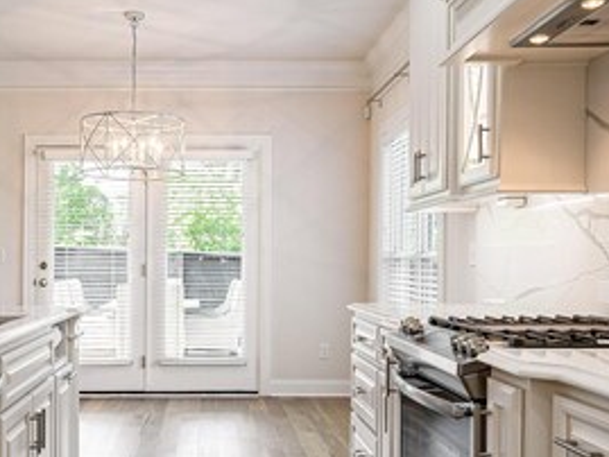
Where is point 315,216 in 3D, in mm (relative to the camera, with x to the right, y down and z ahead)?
(73, -93, 6513)

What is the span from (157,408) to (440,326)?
12.5 ft

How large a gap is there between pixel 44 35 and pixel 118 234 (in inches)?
66.2

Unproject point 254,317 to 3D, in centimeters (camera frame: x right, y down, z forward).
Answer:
(-42, 74, 644)

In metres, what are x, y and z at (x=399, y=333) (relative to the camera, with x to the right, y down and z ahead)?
(0.31, 0.36, 2.70)

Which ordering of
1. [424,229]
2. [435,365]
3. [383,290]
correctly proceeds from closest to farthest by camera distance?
[435,365] → [424,229] → [383,290]

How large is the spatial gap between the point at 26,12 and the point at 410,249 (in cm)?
300

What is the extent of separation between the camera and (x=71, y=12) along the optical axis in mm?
5129

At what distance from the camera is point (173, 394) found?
6329 millimetres

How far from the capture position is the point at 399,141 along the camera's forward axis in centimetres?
564

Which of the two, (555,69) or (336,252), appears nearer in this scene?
(555,69)

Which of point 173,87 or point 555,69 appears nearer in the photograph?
point 555,69

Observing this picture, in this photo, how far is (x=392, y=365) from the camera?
2843 mm

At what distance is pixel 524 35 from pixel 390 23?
3235 millimetres

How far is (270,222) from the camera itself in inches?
254

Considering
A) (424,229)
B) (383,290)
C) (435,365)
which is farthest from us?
(383,290)

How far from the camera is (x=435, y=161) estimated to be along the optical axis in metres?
3.51

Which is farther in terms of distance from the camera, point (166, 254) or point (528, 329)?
point (166, 254)

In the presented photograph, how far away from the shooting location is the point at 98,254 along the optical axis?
20.8ft

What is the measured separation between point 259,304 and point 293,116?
61.5 inches

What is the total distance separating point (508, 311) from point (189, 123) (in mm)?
3736

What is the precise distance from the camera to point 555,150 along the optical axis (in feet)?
9.48

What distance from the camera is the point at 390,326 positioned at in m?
2.97
